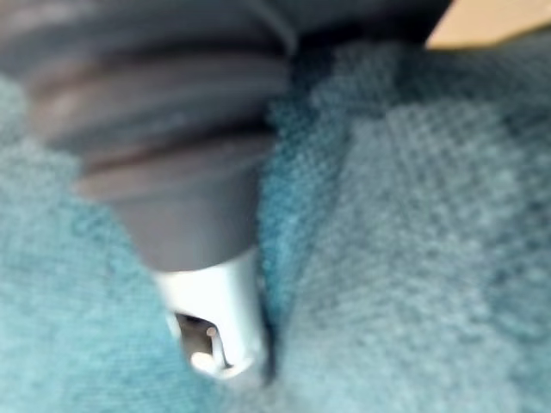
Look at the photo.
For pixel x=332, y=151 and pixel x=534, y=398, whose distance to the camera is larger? pixel x=332, y=151
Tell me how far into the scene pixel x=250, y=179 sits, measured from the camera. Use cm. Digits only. 6.9
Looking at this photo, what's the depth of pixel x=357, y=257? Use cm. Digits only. 7.1
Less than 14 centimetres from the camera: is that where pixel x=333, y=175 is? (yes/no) Yes.
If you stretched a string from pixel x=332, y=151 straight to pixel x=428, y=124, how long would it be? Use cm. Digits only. 2.9
